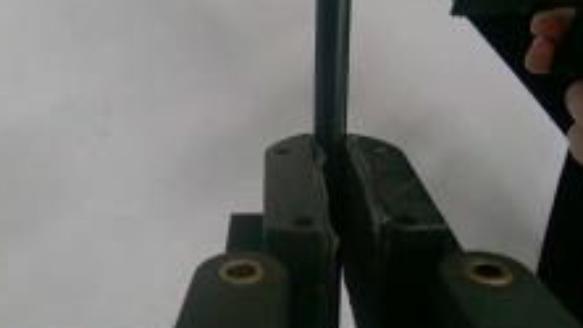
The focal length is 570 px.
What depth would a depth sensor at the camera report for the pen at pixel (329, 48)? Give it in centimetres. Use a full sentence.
From the viewpoint of this photo, the pen at pixel (329, 48) is 9.0 cm away.

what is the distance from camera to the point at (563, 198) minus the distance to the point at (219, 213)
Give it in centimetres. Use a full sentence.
The depth gap between the point at (219, 213) and the farther point at (563, 198) is 22.7 cm.

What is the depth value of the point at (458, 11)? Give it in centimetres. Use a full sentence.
The point at (458, 11) is at a depth of 22.3 cm.

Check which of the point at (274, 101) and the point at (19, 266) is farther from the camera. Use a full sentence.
Depth comparison of the point at (274, 101) and the point at (19, 266): the farther is the point at (274, 101).

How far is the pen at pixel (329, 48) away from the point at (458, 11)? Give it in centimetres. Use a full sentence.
As the crow flies, the pen at pixel (329, 48) to the point at (458, 11) is 15.1 cm.

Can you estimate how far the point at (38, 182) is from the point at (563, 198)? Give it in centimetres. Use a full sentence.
Measured in 3D, the distance from the point at (563, 198) to the point at (38, 182) is 39.4 cm.

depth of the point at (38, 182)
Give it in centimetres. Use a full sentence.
From where the picture was taken, the point at (38, 182) is about 17.5 cm away.

